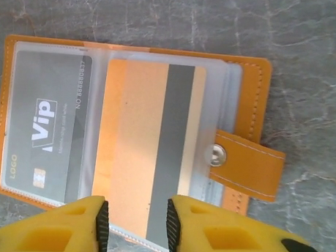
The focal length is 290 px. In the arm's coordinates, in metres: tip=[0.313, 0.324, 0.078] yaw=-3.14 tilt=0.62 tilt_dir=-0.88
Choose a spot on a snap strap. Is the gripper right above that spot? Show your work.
Snap strap: at (244, 164)
Where the gripper would land: (177, 176)
Error right in the picture: about 0.029 m
Error up in the picture: about 0.008 m
Picture right, in the arm's axes = (cos(yaw), sin(yaw)) = (cos(-3.14), sin(-3.14)) = (-1.000, -0.002)
Picture up, in the arm's axes = (-sin(yaw), cos(yaw)) = (0.002, -1.000)
Move = error right * picture right + error up * picture up = 0.029 * (-1.000, -0.002) + 0.008 * (0.002, -1.000) = (-0.029, -0.008) m
Goal = tip + move = (0.313, 0.324) + (-0.029, -0.008) = (0.284, 0.316) m
Length of the move = sqrt((-0.029)^2 + (-0.008)^2) = 0.030 m
Lined up (within 0.02 m)? 0.030 >= 0.02, so no
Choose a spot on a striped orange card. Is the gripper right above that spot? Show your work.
Striped orange card: at (148, 147)
Where the gripper would land: (177, 176)
Error right in the picture: about -0.015 m
Error up in the picture: about 0.013 m
Picture right, in the arm's axes = (cos(yaw), sin(yaw)) = (cos(-3.14), sin(-3.14)) = (-1.000, -0.002)
Picture up, in the arm's axes = (-sin(yaw), cos(yaw)) = (0.002, -1.000)
Move = error right * picture right + error up * picture up = -0.015 * (-1.000, -0.002) + 0.013 * (0.002, -1.000) = (0.015, -0.013) m
Goal = tip + move = (0.313, 0.324) + (0.015, -0.013) = (0.328, 0.311) m
Length of the move = sqrt(0.015^2 + (-0.013)^2) = 0.01985 m
Lined up (within 0.02 m)? 0.01985 < 0.02, so yes
